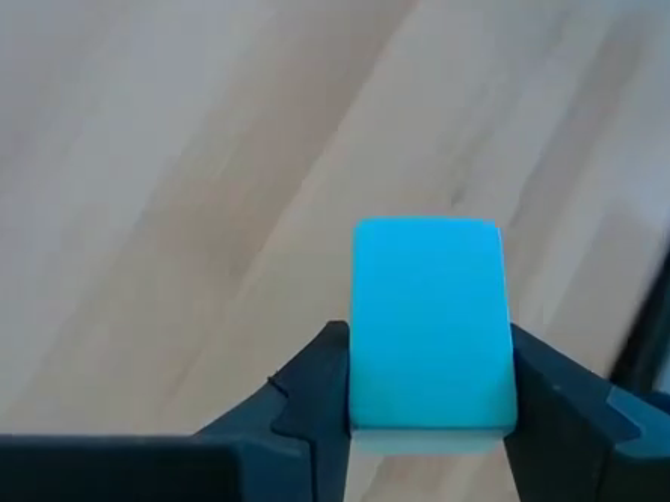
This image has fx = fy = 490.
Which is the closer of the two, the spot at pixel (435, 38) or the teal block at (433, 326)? I'd say the teal block at (433, 326).
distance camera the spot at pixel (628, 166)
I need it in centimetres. Close to 26.5 cm.
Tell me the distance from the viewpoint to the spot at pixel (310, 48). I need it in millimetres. I'd estimate 221 mm.
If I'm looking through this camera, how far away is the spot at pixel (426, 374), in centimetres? Somewhere near 8.7 cm.
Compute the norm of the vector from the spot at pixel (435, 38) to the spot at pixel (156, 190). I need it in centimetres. Close to 14.9 cm.
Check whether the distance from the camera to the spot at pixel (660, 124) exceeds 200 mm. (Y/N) Y
